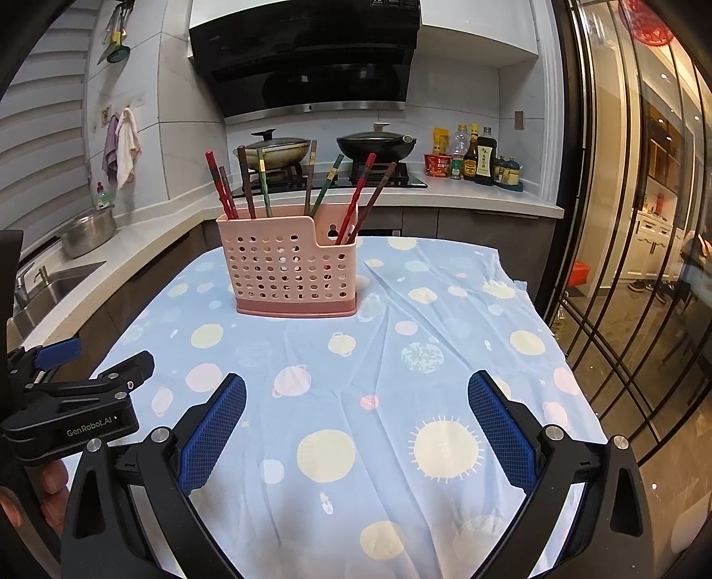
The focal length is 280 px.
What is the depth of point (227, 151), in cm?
118.0
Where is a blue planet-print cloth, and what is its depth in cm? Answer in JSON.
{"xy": [357, 465], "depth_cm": 20.7}
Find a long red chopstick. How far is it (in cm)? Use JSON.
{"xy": [352, 205], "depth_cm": 35.4}
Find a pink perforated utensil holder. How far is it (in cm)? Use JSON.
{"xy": [288, 268], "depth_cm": 34.7}
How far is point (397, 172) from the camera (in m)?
1.002
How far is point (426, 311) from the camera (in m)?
0.390
